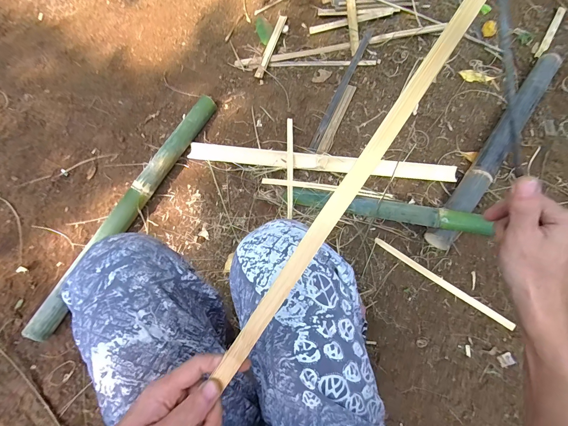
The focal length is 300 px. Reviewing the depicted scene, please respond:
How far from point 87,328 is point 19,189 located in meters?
0.87

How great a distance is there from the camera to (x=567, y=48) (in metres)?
0.99

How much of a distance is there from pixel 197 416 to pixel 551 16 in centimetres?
151.7

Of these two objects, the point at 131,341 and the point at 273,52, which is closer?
the point at 131,341

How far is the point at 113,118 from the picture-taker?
0.97 m

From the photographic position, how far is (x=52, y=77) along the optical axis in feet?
3.44

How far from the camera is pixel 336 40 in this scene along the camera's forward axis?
0.95 m

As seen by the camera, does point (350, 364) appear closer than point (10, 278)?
Yes

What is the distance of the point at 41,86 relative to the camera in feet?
3.38

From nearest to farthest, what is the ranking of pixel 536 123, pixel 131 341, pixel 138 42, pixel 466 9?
pixel 466 9 → pixel 131 341 → pixel 536 123 → pixel 138 42

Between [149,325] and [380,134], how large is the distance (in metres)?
0.30

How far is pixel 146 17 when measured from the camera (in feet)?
3.71

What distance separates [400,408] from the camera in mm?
657

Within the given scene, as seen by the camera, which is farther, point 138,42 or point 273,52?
point 138,42

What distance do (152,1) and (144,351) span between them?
1.32m

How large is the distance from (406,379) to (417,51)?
91.5 cm

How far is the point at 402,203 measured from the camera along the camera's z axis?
74.0 centimetres

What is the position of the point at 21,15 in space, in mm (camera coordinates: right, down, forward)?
(-1048, -791, 1196)

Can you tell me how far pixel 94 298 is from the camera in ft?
0.97

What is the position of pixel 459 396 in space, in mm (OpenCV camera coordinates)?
(384, 401, 654)

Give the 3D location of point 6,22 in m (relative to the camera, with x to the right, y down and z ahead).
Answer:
(-1.100, -0.757, 1.187)

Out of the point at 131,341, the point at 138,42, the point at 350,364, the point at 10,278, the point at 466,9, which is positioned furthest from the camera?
the point at 138,42

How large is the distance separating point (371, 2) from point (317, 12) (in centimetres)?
17.0
